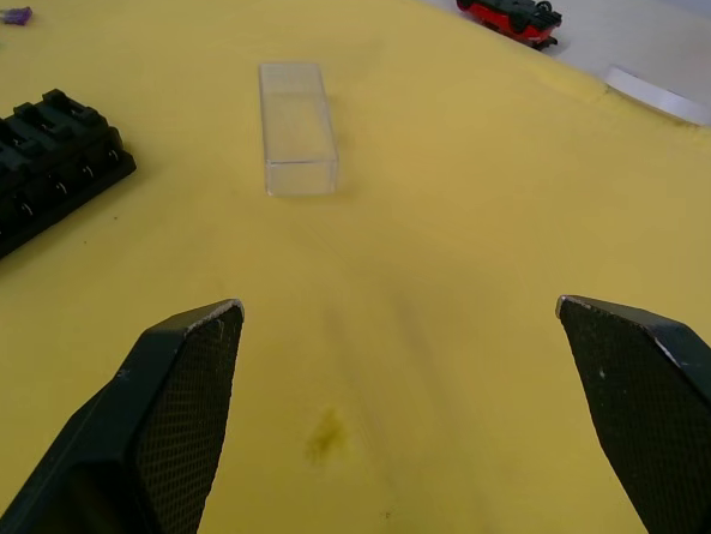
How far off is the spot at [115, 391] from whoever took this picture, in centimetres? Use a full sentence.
In this image, the depth of the spot at [115, 391] is roughly 6.2 cm.
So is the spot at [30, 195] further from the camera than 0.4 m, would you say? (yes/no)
no
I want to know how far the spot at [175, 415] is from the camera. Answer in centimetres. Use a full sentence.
The spot at [175, 415] is at a depth of 6.6 cm.
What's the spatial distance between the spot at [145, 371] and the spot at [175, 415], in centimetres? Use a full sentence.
The spot at [175, 415] lies at a distance from the spot at [145, 371] of about 0.7 cm.
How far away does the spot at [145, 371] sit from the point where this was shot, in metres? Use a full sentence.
The depth of the spot at [145, 371] is 0.065 m.
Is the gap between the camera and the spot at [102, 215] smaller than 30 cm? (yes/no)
yes
